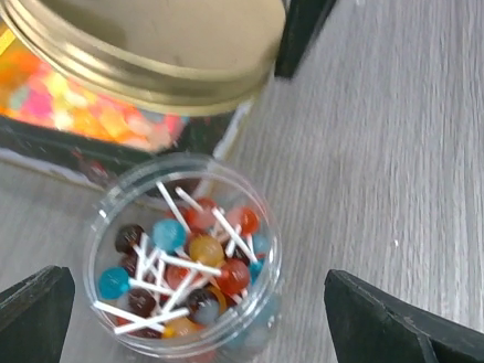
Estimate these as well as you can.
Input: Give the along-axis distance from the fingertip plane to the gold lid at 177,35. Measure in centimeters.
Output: 2.5cm
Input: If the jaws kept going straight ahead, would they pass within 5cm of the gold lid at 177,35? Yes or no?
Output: no
